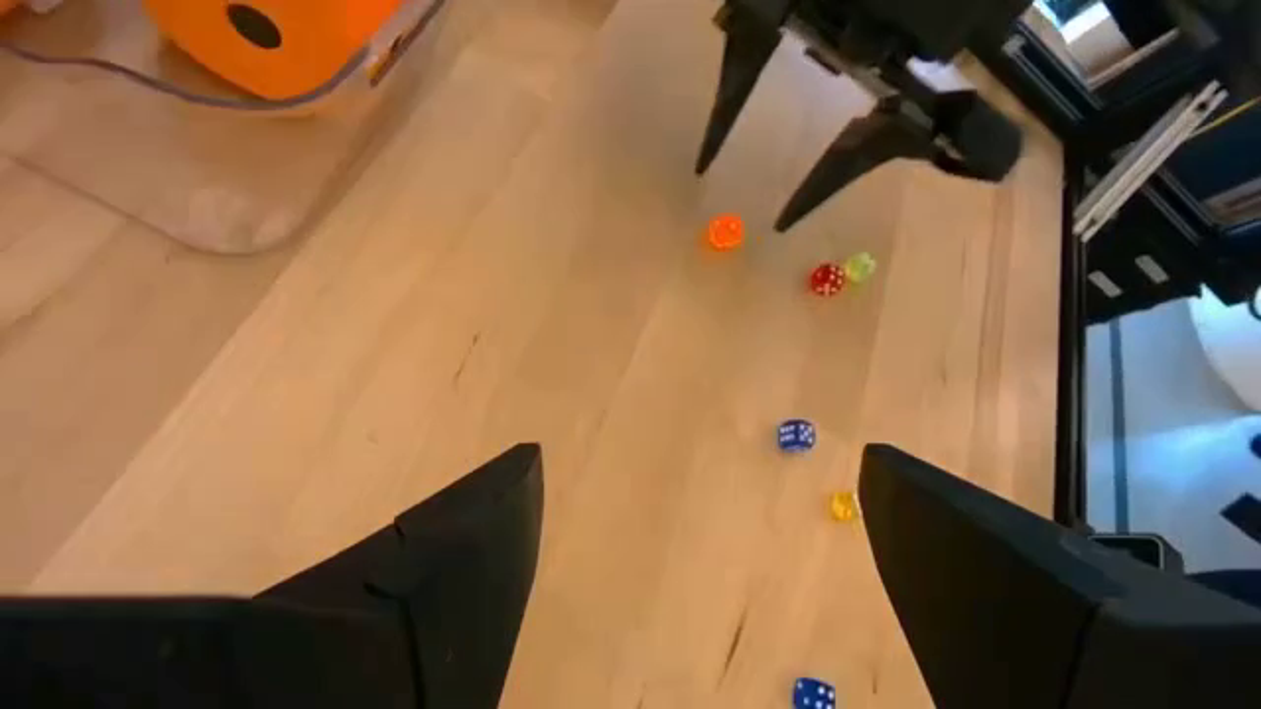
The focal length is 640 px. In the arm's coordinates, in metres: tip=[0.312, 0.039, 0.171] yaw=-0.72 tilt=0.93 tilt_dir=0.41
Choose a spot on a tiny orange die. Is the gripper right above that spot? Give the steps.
Tiny orange die: pixel (726, 233)
Going straight down, the gripper lands at: (430, 590)
Error right in the image ≈ 0.152 m
Error up in the image ≈ 0.225 m
Image right, in the arm's axes = (cos(yaw), sin(yaw)) = (cos(-0.72), sin(-0.72)) = (0.752, -0.659)
Image up, in the arm's axes = (-sin(yaw), cos(yaw)) = (0.659, 0.752)
Move = error right × image right + error up × image up = 0.152 × (0.752, -0.659) + 0.225 × (0.659, 0.752) = (0.263, 0.069) m
Goal = tip + move = (0.312, 0.039) + (0.263, 0.069) = (0.575, 0.108) m
Distance to move = √(0.263² + 0.069²) = 0.272 m
Lined up (within 0.02 m)? 0.272 ≥ 0.02, so no
